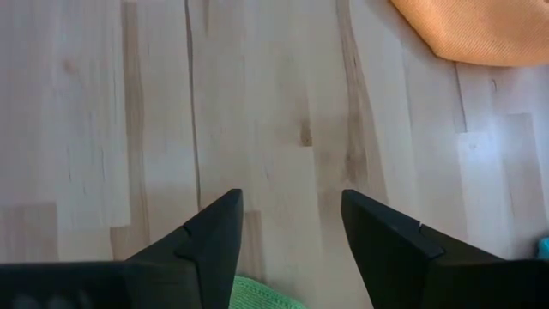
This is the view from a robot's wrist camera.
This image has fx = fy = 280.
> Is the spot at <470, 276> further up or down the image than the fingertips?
down
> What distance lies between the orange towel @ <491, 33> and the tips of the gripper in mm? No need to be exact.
246 millimetres
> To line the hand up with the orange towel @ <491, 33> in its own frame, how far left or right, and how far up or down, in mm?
174 millimetres to the right, 70 millimetres up
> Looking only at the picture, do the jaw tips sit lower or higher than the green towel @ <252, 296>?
higher
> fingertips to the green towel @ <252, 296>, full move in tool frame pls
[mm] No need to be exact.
25 millimetres to the left, 98 millimetres down, 44 millimetres forward
